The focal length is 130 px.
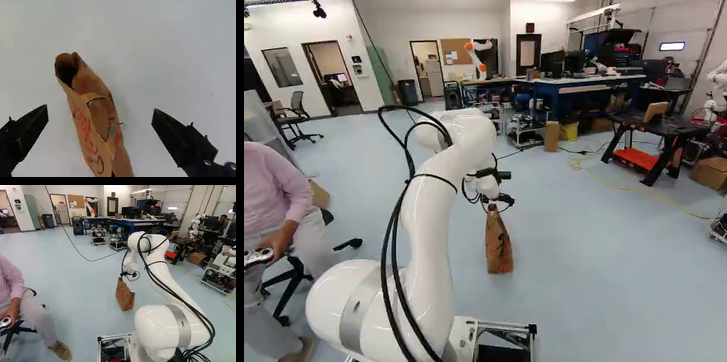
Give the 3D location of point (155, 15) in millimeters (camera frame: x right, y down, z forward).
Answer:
(211, -415, 769)

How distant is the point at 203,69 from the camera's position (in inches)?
29.70

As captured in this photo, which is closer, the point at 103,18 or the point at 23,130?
the point at 23,130

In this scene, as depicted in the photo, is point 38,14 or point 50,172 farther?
point 38,14

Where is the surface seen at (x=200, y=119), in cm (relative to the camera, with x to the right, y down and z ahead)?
(39.0, 14.6, 70.6)

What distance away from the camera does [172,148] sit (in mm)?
145

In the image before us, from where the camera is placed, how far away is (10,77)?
1.944 ft

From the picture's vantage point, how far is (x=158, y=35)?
0.750 m

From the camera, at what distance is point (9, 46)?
61.4 cm

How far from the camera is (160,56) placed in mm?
730

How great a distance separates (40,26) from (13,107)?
44.6 centimetres

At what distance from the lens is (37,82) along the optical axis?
24.02 inches

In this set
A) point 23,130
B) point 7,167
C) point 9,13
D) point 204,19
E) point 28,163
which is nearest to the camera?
point 7,167

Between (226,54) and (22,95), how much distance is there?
109.1 centimetres

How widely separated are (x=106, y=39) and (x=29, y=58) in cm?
41.6

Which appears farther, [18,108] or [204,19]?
[204,19]

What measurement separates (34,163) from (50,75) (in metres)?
0.402

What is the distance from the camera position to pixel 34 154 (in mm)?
559

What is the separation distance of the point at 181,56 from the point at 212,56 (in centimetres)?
17.4

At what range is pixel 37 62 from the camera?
0.626 m

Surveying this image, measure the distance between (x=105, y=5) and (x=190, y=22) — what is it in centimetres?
49.1

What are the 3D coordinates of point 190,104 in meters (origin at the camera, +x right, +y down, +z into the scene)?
(0.351, 0.075, 0.711)

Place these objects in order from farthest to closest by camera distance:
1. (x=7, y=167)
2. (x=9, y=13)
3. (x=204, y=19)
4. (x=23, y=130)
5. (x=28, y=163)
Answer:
(x=204, y=19)
(x=9, y=13)
(x=28, y=163)
(x=23, y=130)
(x=7, y=167)
